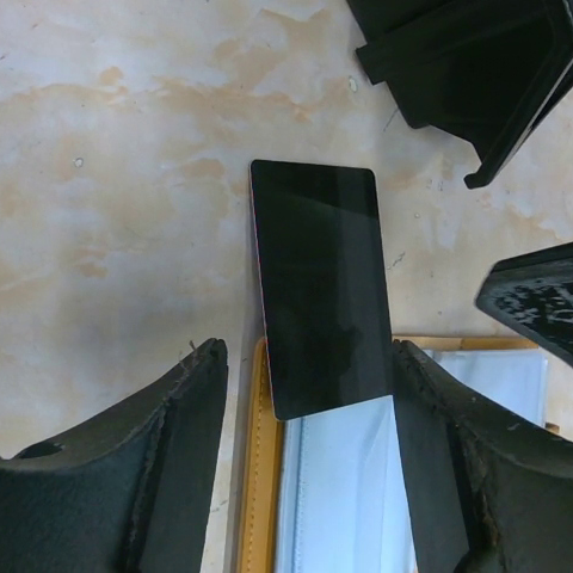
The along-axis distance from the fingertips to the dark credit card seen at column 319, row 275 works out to 4 cm.
